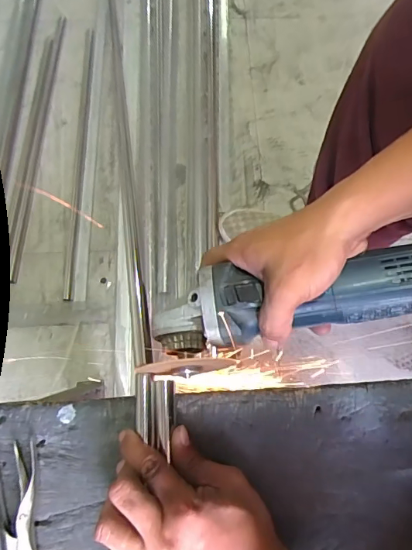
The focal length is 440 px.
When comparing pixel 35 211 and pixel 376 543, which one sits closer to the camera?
pixel 376 543

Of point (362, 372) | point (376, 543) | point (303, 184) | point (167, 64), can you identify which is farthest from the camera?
point (167, 64)

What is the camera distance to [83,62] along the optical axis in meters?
1.01

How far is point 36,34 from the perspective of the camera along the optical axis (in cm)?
102.0

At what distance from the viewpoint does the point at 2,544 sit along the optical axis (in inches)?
13.77

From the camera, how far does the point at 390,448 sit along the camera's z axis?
1.317 feet

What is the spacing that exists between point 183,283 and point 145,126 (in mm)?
361

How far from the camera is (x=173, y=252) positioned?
850mm

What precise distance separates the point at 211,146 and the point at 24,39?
0.51 m

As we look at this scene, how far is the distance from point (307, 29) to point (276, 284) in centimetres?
98.2

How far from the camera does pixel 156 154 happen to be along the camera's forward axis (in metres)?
0.93

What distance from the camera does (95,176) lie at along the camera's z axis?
92.0 centimetres

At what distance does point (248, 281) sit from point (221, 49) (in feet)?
2.72

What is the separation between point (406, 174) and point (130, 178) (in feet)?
2.22

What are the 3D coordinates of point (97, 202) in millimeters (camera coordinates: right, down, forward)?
(-222, -148, 899)

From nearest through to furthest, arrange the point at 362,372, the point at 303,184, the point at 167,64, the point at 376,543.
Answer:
the point at 376,543 → the point at 362,372 → the point at 303,184 → the point at 167,64

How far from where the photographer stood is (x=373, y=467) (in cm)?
39.6

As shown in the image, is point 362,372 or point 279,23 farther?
point 279,23

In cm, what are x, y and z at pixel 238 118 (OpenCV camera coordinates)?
(7.3, -34.8, 97.7)

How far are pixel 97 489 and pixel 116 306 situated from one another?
0.48 m

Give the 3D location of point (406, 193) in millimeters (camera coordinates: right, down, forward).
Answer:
(146, -60, 321)

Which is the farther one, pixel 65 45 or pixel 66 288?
pixel 65 45

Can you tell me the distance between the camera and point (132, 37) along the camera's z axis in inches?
40.98
